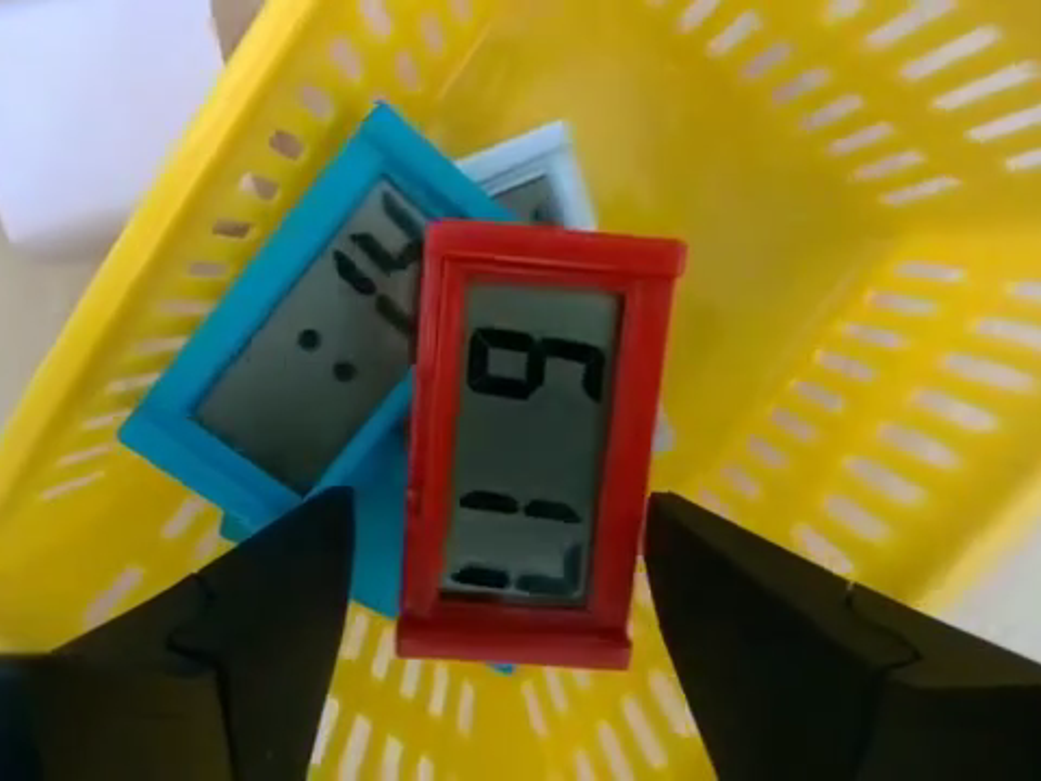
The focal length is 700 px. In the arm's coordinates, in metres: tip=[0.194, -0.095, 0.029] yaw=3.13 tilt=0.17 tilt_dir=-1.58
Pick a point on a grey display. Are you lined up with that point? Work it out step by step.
Grey display: at (532, 443)
Spot straight below the gripper: (496, 520)
Offset right in the image ≈ 0.005 m
Offset up in the image ≈ 0.015 m
Image right, in the arm's axes = (cos(yaw), sin(yaw)) = (cos(3.13), sin(3.13)) = (-1.000, 0.012)
Image up, in the arm's axes = (-sin(yaw), cos(yaw)) = (-0.012, -1.000)
Move = offset right × image right + offset up × image up = 0.005 × (-1.000, 0.012) + 0.015 × (-0.012, -1.000) = (-0.005, -0.015) m
Target = tip + move = (0.194, -0.095) + (-0.005, -0.015) = (0.189, -0.110) m
Length of the move = √((-0.005)² + (-0.015)²) = 0.016 m
Lined up (within 0.02 m)? 0.016 < 0.02, so yes
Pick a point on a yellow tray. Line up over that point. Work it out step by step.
Yellow tray: at (859, 285)
Spot straight below the gripper: (496, 520)
Offset right in the image ≈ 0.073 m
Offset up in the image ≈ 0.036 m
Image right, in the arm's axes = (cos(yaw), sin(yaw)) = (cos(3.13), sin(3.13)) = (-1.000, 0.012)
Image up, in the arm's axes = (-sin(yaw), cos(yaw)) = (-0.012, -1.000)
Move = offset right × image right + offset up × image up = 0.073 × (-1.000, 0.012) + 0.036 × (-0.012, -1.000) = (-0.073, -0.035) m
Target = tip + move = (0.194, -0.095) + (-0.073, -0.035) = (0.121, -0.130) m
Length of the move = √((-0.073)² + (-0.035)²) = 0.081 m
Lined up before moving (within 0.02 m)? 0.081 ≥ 0.02, so no
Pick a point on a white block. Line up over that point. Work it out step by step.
White block: at (81, 118)
Spot straight below the gripper: (496, 520)
Offset right in the image ≈ -0.065 m
Offset up in the image ≈ 0.062 m
Image right, in the arm's axes = (cos(yaw), sin(yaw)) = (cos(3.13), sin(3.13)) = (-1.000, 0.012)
Image up, in the arm's axes = (-sin(yaw), cos(yaw)) = (-0.012, -1.000)
Move = offset right × image right + offset up × image up = -0.065 × (-1.000, 0.012) + 0.062 × (-0.012, -1.000) = (0.064, -0.063) m
Target = tip + move = (0.194, -0.095) + (0.064, -0.063) = (0.258, -0.158) m
Length of the move = √(0.064² + (-0.063)²) = 0.090 m
Lined up before moving (within 0.02 m)? 0.090 ≥ 0.02, so no
